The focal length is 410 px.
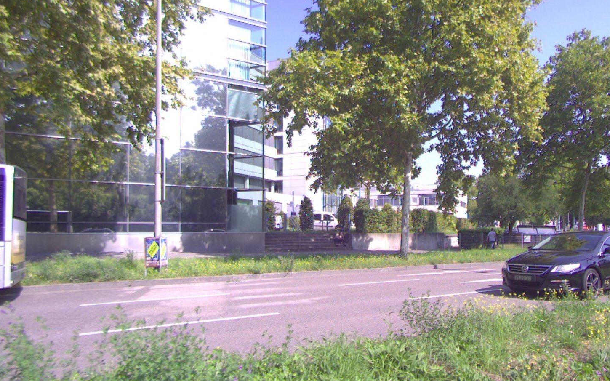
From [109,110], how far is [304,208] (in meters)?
17.9

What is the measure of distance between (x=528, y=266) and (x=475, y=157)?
48.4ft

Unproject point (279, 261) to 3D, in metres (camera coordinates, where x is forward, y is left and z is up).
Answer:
(13.97, 0.83, -2.32)

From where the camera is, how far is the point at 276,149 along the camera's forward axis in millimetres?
72613

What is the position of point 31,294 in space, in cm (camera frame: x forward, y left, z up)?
(935, 592, -220)

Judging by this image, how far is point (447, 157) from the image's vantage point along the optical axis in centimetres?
2236

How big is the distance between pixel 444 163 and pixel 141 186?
1574 cm

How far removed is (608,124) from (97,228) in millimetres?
29759

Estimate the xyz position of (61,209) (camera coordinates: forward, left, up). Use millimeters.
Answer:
(20708, 11576, -886)

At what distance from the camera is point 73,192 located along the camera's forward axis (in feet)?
68.9

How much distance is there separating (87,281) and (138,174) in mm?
11802

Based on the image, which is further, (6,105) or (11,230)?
(6,105)

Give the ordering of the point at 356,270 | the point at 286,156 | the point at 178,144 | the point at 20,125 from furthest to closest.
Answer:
the point at 286,156 > the point at 20,125 > the point at 178,144 > the point at 356,270

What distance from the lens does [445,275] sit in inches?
485

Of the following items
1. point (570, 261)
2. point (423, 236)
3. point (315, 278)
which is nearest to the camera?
point (570, 261)

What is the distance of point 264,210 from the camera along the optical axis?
27.2 meters

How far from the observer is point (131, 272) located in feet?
39.2

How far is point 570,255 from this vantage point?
27.3 ft

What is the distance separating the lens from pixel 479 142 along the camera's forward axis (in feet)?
65.4

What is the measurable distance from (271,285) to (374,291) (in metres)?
2.81

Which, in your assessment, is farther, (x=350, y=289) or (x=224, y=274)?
(x=224, y=274)

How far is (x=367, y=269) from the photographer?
15.0m

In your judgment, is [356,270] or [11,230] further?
[356,270]
